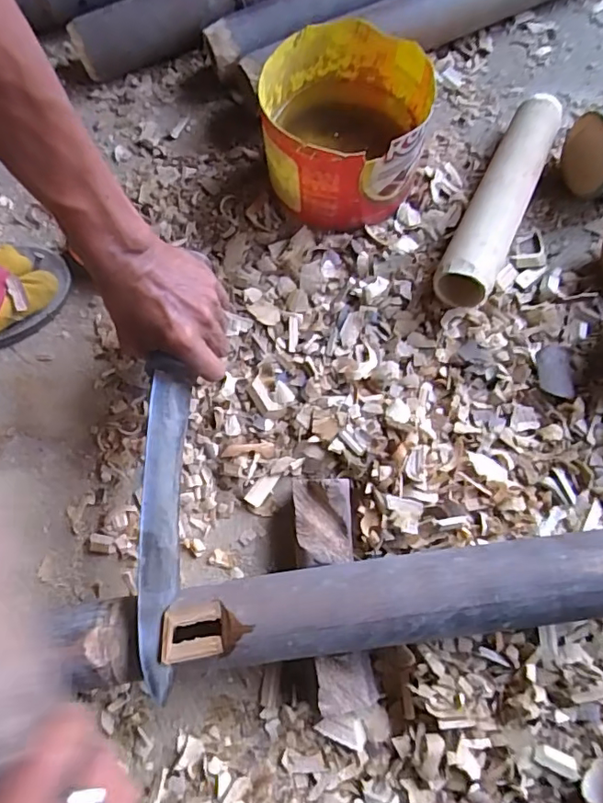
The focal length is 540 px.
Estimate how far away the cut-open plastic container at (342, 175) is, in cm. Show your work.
Endpoints: (347, 18), (347, 229)
True span: about 19.6 cm
Span in pixels = 229 - 18 = 211 px
Depth = focal length * true span / span in pixels = 540 * 19.6 / 211 = 50.2 cm
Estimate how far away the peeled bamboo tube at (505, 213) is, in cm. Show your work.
Endpoints: (554, 97), (449, 306)
True span: about 21.6 cm
Span in pixels = sqrt((554 - 449)^2 + (306 - 97)^2) = 234 px
Depth = focal length * true span / span in pixels = 540 * 21.6 / 234 = 49.8 cm
